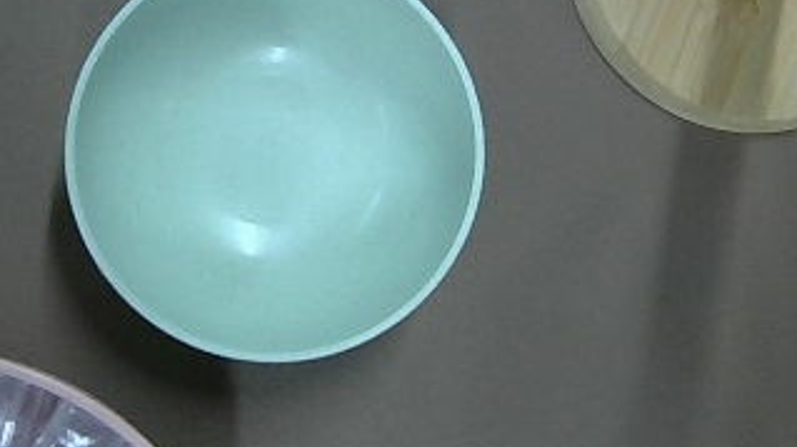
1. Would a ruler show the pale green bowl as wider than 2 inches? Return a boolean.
True
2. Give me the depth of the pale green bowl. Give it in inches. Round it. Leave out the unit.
16
